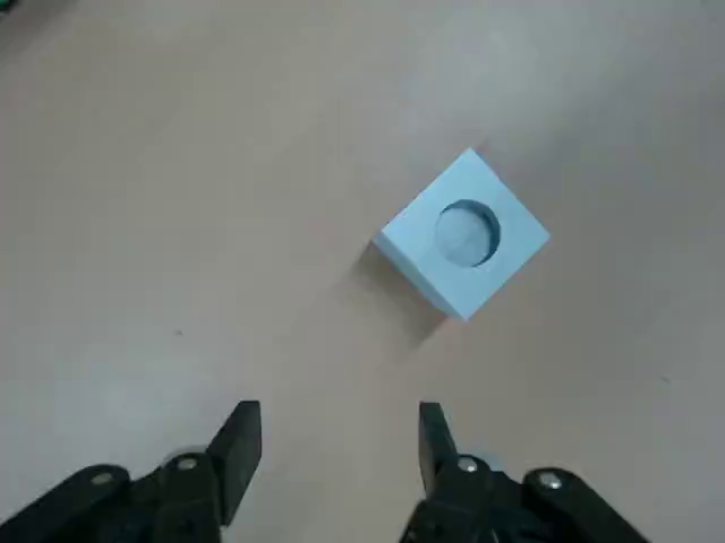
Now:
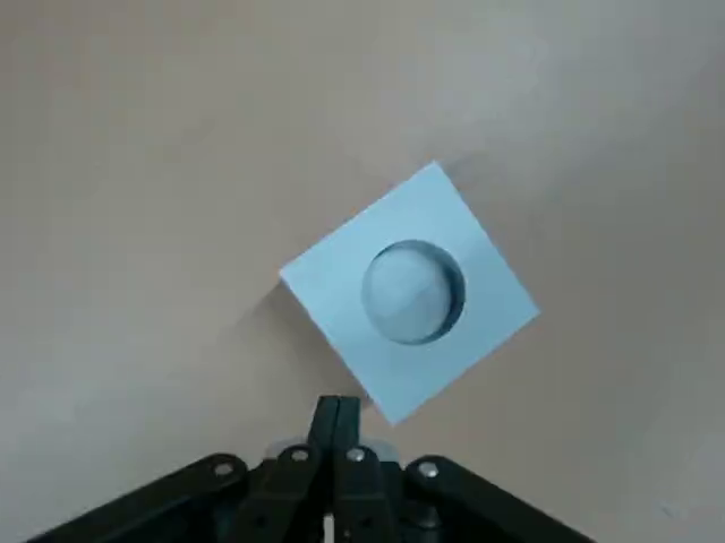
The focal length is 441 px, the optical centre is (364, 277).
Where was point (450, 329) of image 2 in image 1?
[494, 253]
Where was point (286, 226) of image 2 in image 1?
[366, 207]
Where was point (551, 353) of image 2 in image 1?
[566, 274]
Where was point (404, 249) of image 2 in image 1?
[457, 208]
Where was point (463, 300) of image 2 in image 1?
[499, 235]
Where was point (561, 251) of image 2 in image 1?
[564, 199]
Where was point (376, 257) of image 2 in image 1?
[441, 213]
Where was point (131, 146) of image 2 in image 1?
[255, 165]
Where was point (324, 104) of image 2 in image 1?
[382, 118]
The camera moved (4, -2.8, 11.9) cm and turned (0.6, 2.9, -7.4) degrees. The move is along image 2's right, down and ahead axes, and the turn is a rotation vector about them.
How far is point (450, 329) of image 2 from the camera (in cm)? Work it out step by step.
In image 1: (494, 253)
Lens distortion: small
Without the rotation = (494, 253) rotated by (-0.6, -2.9, 7.4) degrees = (472, 273)
Parallax in y = 273 − 329 = -56 px
Pixels from centre = 273 − 277 = -4 px
Depth = (focal length × move down − pixels from centre × move ahead) ÷ parallax = (441 × (-2.8) − (-4) × 11.9) ÷ (-56) = (-1234.8 − (-47.6)) ÷ (-56) = -1187.2 ÷ (-56) = 21.2 cm
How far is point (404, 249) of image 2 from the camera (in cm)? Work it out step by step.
In image 1: (457, 208)
Lens distortion: small
Without the rotation = (457, 208) rotated by (-0.6, -2.9, 7.4) degrees = (442, 224)
Parallax in x = 442 − 404 = 38 px
Pixels from centre = 442 − 364 = 78 px
Depth = (focal length × move right − pixels from centre × move ahead) ÷ parallax = (441 × 4 − 78 × 11.9) ÷ 38 = (1764 − 928.2) ÷ 38 = 835.8 ÷ 38 = 22.0 cm
